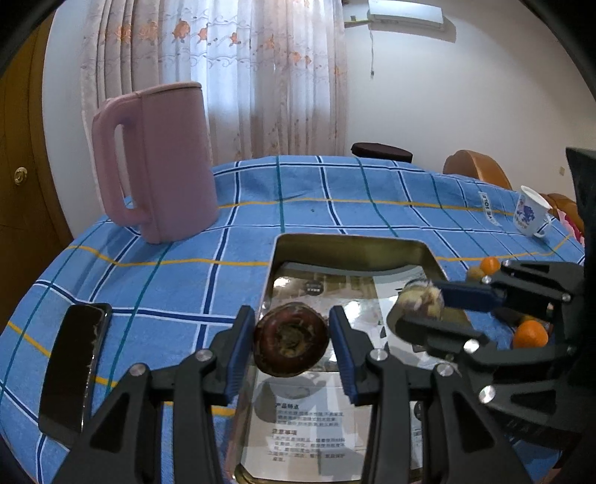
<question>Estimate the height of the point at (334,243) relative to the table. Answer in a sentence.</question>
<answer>Relative to the table, the height of the point at (334,243) is 1.4 inches.</answer>
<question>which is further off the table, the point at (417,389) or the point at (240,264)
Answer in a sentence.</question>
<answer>Of the point at (417,389) and the point at (240,264), the point at (417,389) is higher.</answer>
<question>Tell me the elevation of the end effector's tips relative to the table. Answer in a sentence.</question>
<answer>The fingertips are 1.9 inches off the table.</answer>
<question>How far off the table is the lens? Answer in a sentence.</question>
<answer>The camera is 6.1 inches above the table.</answer>
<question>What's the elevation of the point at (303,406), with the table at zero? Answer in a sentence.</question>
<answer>Relative to the table, the height of the point at (303,406) is 0.0 inches.</answer>
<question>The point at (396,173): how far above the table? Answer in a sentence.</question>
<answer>Relative to the table, the height of the point at (396,173) is 1.8 inches.</answer>
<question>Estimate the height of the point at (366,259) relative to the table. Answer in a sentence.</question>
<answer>The point at (366,259) is 0.7 inches above the table.</answer>
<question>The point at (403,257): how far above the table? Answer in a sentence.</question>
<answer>The point at (403,257) is 0.9 inches above the table.</answer>
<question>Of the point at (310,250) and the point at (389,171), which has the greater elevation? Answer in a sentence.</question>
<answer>Of the point at (310,250) and the point at (389,171), the point at (389,171) is higher.</answer>
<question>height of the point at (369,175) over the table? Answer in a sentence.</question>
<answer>Relative to the table, the height of the point at (369,175) is 1.5 inches.</answer>
